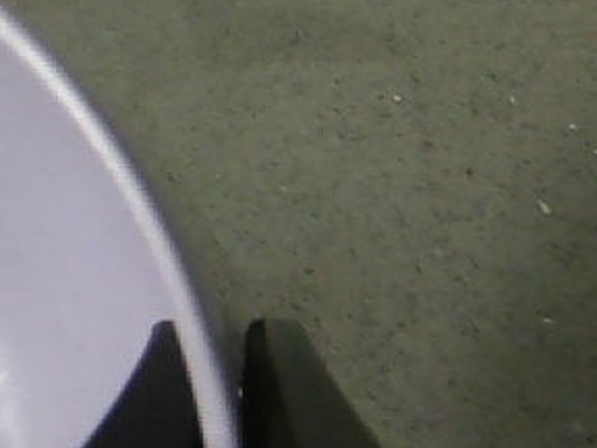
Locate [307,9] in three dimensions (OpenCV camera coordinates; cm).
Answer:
(0.6, -13.1, 61.9)

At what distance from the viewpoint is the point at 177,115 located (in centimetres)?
58.6

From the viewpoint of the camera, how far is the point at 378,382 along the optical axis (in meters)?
0.466

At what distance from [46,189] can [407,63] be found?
0.458 m

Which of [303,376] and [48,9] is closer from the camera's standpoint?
[303,376]

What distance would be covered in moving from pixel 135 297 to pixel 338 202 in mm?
396

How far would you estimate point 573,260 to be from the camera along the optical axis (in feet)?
1.595

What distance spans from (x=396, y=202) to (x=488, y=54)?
0.360 feet

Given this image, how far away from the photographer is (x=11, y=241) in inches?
5.77

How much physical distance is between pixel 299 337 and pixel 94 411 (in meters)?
0.045

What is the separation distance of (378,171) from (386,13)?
119 mm

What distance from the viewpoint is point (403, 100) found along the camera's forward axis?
0.562m

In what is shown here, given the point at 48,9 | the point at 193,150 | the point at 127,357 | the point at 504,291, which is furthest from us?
the point at 48,9

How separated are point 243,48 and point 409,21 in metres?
0.099

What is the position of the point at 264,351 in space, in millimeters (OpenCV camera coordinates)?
(-4, 13, 108)

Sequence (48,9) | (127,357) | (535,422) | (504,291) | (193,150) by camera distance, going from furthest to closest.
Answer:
(48,9), (193,150), (504,291), (535,422), (127,357)

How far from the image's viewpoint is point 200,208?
0.542 meters

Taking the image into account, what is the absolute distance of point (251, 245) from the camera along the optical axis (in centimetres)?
52.2

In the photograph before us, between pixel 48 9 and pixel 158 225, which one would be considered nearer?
pixel 158 225

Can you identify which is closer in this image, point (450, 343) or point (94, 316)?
point (94, 316)

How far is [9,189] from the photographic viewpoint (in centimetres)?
14.2

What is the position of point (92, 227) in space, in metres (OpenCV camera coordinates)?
(-0.028, 0.000, 0.137)

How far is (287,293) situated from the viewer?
0.501 m
